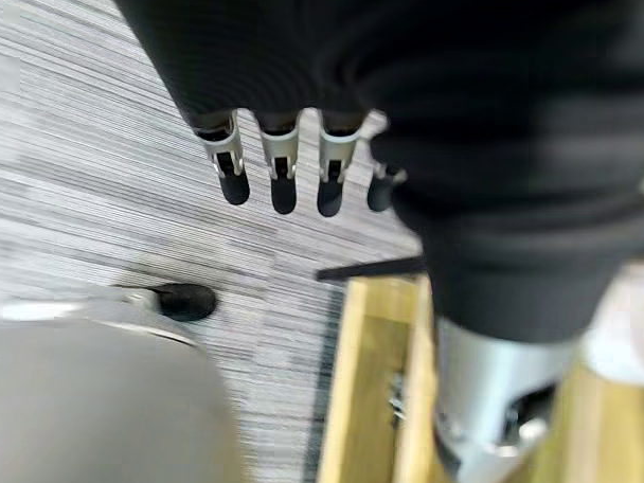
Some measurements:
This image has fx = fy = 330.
<question>I need to know which of the surface at (x=440, y=315) and the surface at (x=301, y=466) is farther from the camera.</question>
<answer>the surface at (x=301, y=466)</answer>
<question>What is the distance between the surface at (x=247, y=58) and the surface at (x=440, y=315), measured point to point, in cm?</question>
<answer>~6.4 centimeters</answer>
<question>Compute the depth of the surface at (x=602, y=204) in camera coordinates. Report lengths in cm.</question>
<answer>~4.7 centimeters</answer>
<question>Is the surface at (x=364, y=448) or the surface at (x=257, y=78) the nearer one?</question>
<answer>the surface at (x=257, y=78)</answer>
<question>Please tell me the depth of the surface at (x=247, y=58) as seen from the camera. Report lengths in cm.</question>
<answer>~6.9 centimeters</answer>
<question>Need depth of the surface at (x=374, y=314) from the camera. Report lengths in cm.</question>
<answer>~57.6 centimeters</answer>
